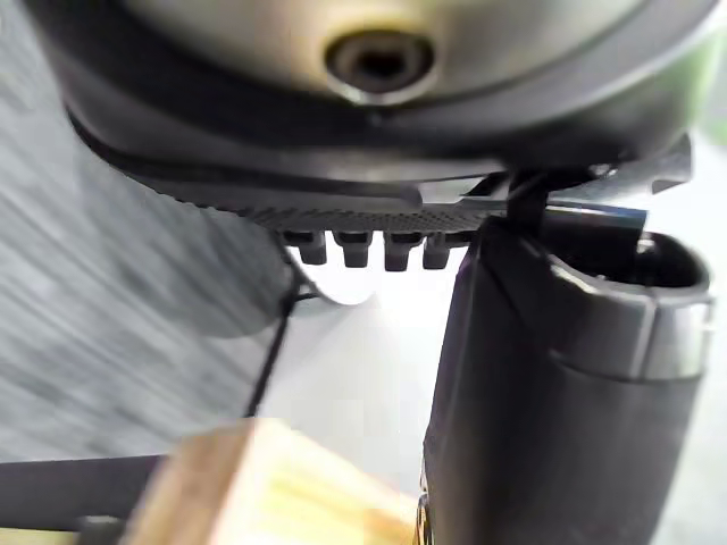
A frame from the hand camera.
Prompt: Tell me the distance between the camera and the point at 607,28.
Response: Around 0.038 m

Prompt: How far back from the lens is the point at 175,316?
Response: Around 0.847 m

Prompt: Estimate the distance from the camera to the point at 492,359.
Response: Around 0.053 m

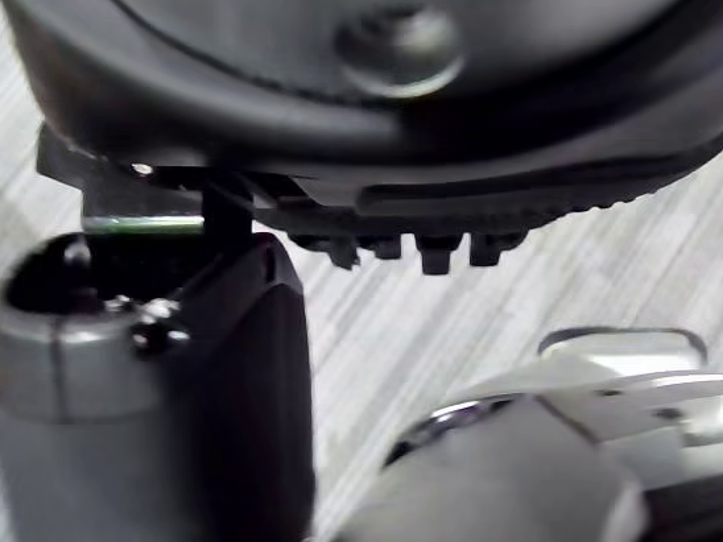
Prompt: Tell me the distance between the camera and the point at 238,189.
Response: Around 0.063 m

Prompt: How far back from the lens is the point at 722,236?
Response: Around 0.537 m

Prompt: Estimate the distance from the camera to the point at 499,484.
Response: Around 0.141 m

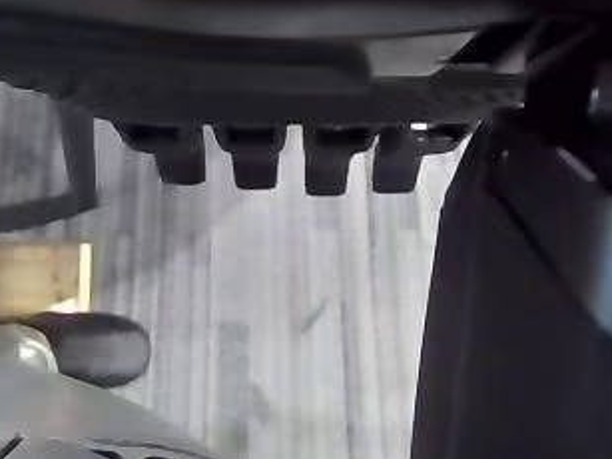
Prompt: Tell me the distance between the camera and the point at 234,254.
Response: Around 0.642 m

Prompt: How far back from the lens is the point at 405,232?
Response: Around 0.699 m

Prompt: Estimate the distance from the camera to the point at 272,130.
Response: Around 0.105 m

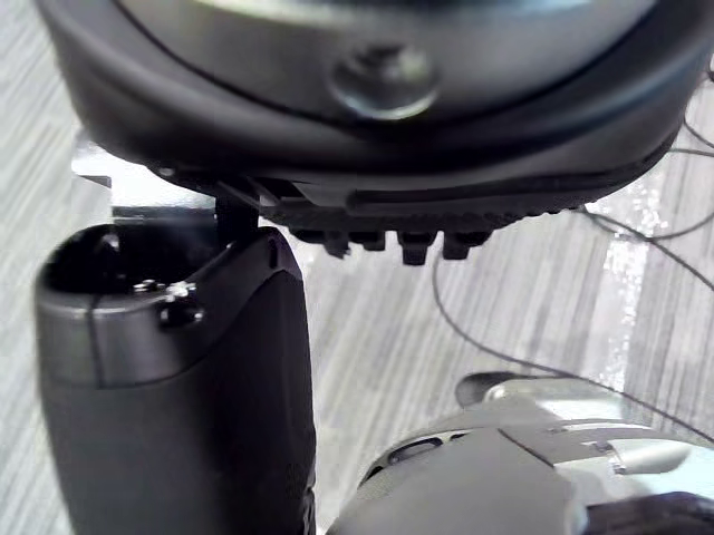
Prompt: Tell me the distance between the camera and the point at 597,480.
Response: Around 0.127 m

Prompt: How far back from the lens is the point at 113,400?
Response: Around 0.043 m

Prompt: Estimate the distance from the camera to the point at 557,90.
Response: Around 0.041 m

